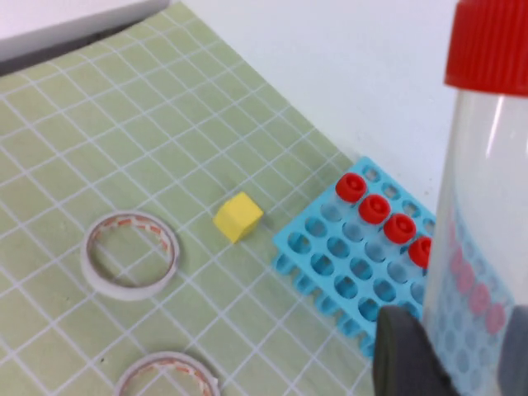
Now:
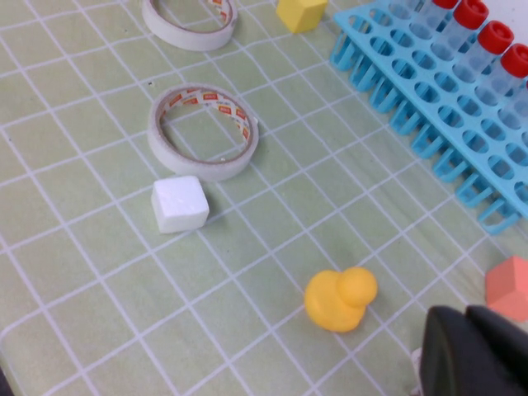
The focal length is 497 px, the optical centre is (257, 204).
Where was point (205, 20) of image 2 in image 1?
[146, 255]
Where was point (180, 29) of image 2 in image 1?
[125, 288]
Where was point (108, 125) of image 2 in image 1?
out of view
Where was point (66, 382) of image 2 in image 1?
out of view
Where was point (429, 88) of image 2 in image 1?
[368, 300]
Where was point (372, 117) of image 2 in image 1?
[320, 324]
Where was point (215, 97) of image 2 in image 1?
[171, 362]
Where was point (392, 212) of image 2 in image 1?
out of view
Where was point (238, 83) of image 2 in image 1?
[189, 327]
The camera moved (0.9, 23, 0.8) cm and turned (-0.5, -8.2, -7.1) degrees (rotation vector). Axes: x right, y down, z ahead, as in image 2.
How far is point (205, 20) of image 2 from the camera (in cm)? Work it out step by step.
Same point in image 1: (146, 255)
Lens distortion: small
Corrected for the turn = (146, 255) rotated by (0.5, 8.2, 7.1) degrees = (214, 240)
Shift in y = 240 - 20 = 220 px
Pixels from centre = 240 - 204 = 36 px
Depth = (focal length * move down - pixels from centre * move ahead) / shift = (497 * 23 - 36 * 0.8) / 220 = (11431 - 28.8) / 220 = 11402.2 / 220 = 51.8 cm
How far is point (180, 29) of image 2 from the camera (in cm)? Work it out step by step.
Same point in image 1: (125, 288)
Lens distortion: small
Corrected for the turn = (125, 288) rotated by (0.5, 8.2, 7.1) degrees = (190, 269)
Shift in y = 269 - 29 = 240 px
Pixels from centre = 269 - 204 = 65 px
Depth = (focal length * move down - pixels from centre * move ahead) / shift = (497 * 23 - 65 * 0.8) / 240 = (11431 - 52) / 240 = 11379 / 240 = 47.4 cm
